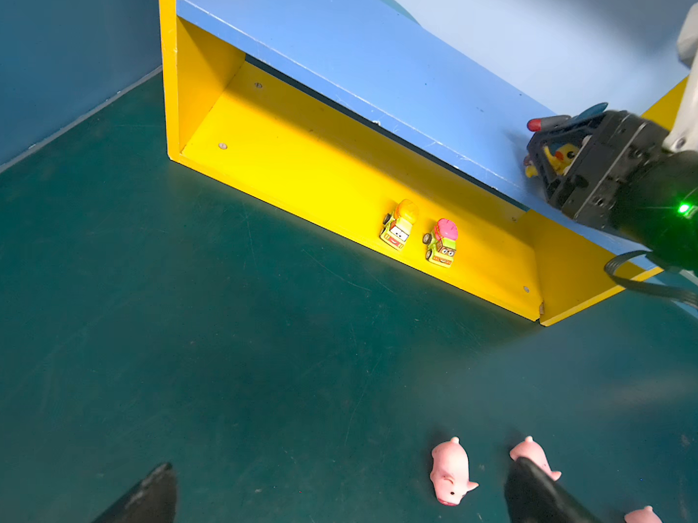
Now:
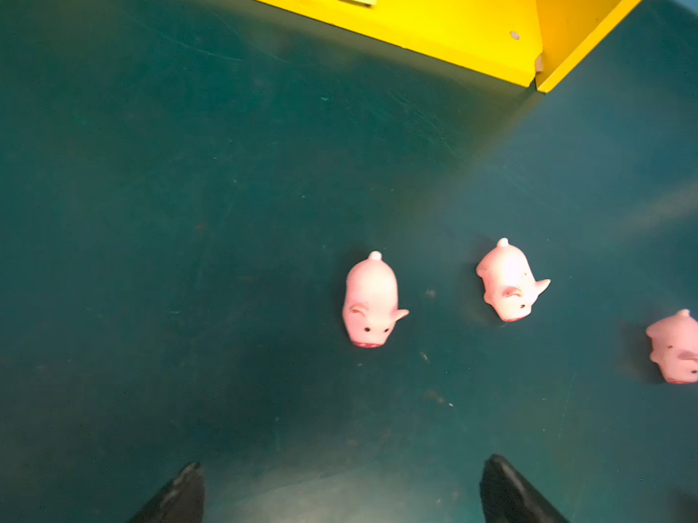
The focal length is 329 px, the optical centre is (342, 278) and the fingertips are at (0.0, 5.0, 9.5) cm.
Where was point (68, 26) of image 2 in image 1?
[283, 262]
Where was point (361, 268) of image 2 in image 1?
[448, 448]
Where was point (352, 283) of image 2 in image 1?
[441, 457]
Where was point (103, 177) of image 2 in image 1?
[296, 360]
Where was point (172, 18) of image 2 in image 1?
[335, 261]
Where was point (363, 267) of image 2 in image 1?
[449, 447]
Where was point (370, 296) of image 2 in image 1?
[454, 469]
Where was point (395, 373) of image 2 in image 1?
out of view
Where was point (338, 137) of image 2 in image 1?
[425, 347]
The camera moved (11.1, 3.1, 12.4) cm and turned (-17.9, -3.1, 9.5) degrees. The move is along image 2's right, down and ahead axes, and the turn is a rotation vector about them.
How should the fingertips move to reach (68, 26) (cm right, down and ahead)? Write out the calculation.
Same point in image 1: (283, 262)
Lens distortion: small
Without the rotation = (283, 262) rotated by (17.9, 3.1, -9.5) degrees = (287, 164)
Shift in x = 287 - 68 = 219 px
Pixels from centre = 287 - 342 = -55 px
Depth = (focal length * move right - pixels from centre * move ahead) / shift = (329 * 11.1 - (-55) * 12.4) / 219 = (3651.9 - (-682)) / 219 = 4333.9 / 219 = 19.8 cm
Right of the camera ≈ -16.5 cm
Down from the camera ≈ -14.3 cm
Offset = (right, down, depth) - fingertips = (-16.5, -14.3, 19.8) - (0.0, 5.0, 9.5) = (-16.5, -19.3, 10.3) cm
Between the fingers? no
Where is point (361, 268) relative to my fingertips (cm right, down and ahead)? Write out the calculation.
Same point in image 1: (448, 448)
Lens distortion: small
Without the rotation = (448, 448) rotated by (17.9, 3.1, -9.5) degrees = (474, 316)
Shift in x = 474 - 361 = 113 px
Pixels from centre = 474 - 342 = 132 px
Depth = (focal length * move right - pixels from centre * move ahead) / shift = (329 * 11.1 - 132 * 12.4) / 113 = (3651.9 - 1636.8) / 113 = 2015.1 / 113 = 17.8 cm
Right of the camera = (x - centre x) * depth / focal length = (361 - 342) * 17.8 / 329 = 1.0 cm
Down from the camera = (y - centre y) * depth / focal length = (268 - 278) * 17.8 / 329 = -0.5 cm
Offset = (right, down, depth) - fingertips = (1.0, -0.5, 17.8) - (0.0, 5.0, 9.5) = (1.0, -5.5, 8.3) cm
Between the fingers? no
